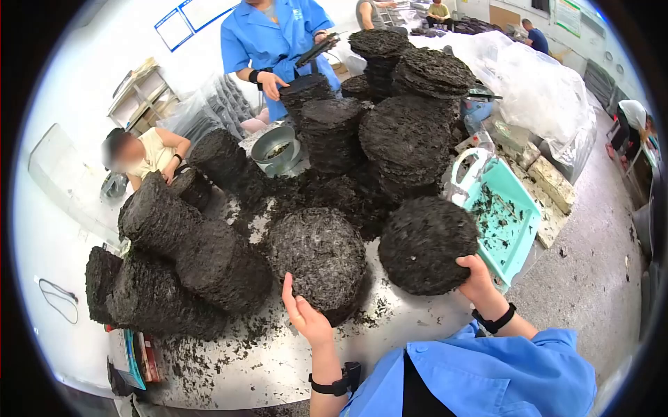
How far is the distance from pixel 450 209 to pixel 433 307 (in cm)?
24.4

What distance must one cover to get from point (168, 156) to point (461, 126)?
1542 millimetres

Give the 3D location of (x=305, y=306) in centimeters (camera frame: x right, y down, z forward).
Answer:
(-6.1, 15.3, 33.6)

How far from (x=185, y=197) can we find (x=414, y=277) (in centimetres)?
91.4

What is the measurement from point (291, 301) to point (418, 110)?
1.629ft

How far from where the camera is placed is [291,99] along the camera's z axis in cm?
71.2

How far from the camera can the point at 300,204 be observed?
670 mm

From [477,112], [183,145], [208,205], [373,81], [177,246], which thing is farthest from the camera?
[183,145]

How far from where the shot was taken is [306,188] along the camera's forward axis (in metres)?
0.70

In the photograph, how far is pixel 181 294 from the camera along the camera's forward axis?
0.44 m

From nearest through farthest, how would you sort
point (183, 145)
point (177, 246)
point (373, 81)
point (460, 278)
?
point (460, 278)
point (177, 246)
point (373, 81)
point (183, 145)

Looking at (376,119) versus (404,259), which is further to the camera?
(376,119)

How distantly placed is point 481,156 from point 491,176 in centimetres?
14.5

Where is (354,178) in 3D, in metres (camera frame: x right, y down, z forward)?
(0.041, -0.120, 0.687)

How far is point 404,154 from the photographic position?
0.43 meters

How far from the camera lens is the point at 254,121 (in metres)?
1.36

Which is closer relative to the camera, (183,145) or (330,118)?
(330,118)

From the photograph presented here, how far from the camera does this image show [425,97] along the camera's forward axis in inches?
19.09

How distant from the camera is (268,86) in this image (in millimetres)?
714

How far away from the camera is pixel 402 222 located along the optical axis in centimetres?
43.4

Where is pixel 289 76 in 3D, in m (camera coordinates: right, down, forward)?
(-0.247, -0.659, 0.843)

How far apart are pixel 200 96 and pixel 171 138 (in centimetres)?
88.4
